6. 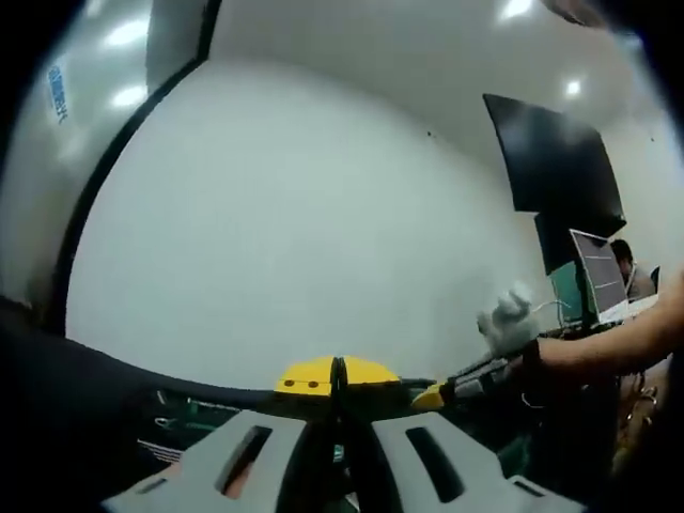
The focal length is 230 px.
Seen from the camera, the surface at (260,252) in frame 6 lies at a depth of 64.9cm.
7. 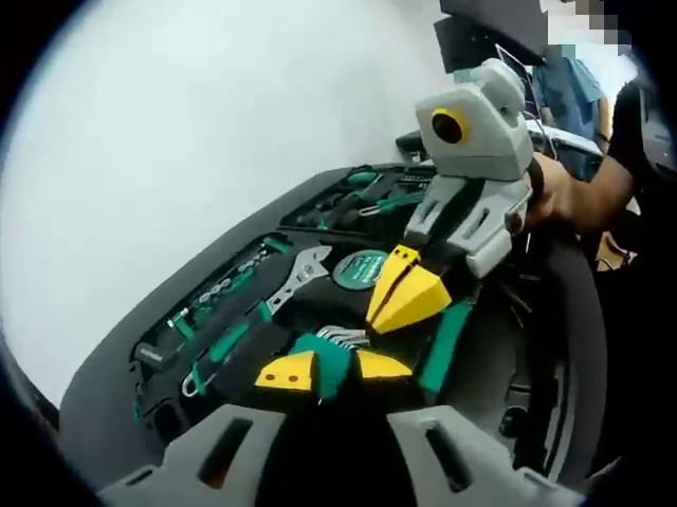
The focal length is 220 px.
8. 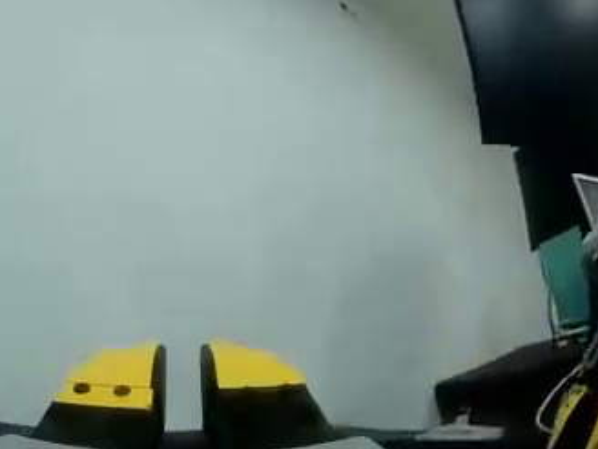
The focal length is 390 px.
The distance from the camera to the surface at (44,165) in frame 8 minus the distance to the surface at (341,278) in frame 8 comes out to -44.9cm.
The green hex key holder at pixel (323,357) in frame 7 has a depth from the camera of 12.7cm.
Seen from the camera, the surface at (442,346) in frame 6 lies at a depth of 85.2cm.
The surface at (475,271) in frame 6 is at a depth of 112.8cm.
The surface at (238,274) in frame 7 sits 24.8cm from the camera.
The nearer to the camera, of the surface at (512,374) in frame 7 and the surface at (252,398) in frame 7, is the surface at (252,398) in frame 7.
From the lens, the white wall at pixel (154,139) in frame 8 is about 73.5cm away.
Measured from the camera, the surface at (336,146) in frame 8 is 115.2cm away.
